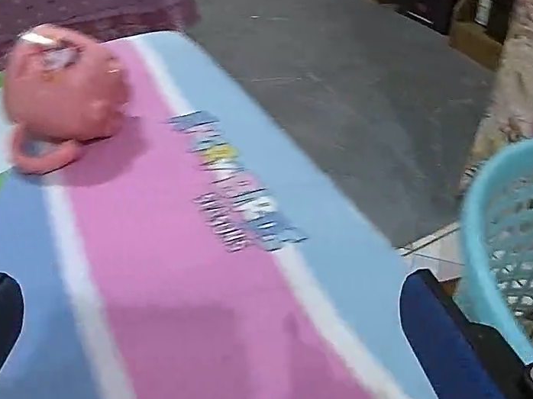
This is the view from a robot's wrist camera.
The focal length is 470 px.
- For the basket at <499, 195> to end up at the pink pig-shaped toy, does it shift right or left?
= left
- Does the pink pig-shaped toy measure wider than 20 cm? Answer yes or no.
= No.
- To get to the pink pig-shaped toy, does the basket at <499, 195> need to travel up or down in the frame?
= up
